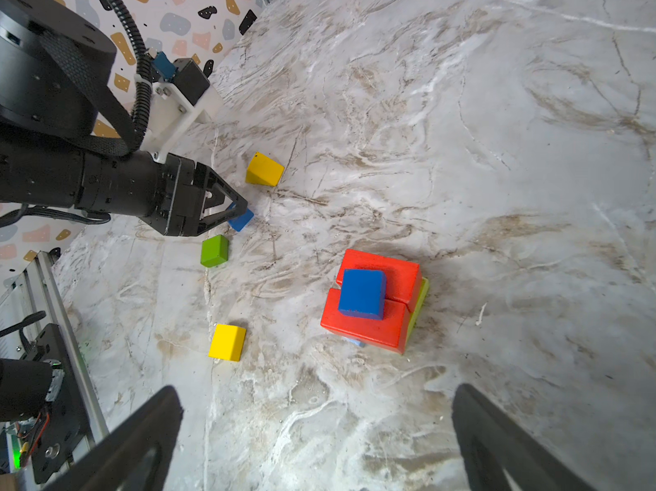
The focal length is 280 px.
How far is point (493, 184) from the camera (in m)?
0.252
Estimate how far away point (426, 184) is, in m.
0.279
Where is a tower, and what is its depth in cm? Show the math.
Pixel: (373, 300)
Endpoints: (358, 342), (391, 258)
Apparent size = √((391 − 358)² + (342 − 258)²) = 90 px
Actual size ≈ 6.3 cm
Distance from the camera = focal length × actual size / apparent size = 280 × 6.3 / 90 = 19.6 cm
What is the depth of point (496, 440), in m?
0.072
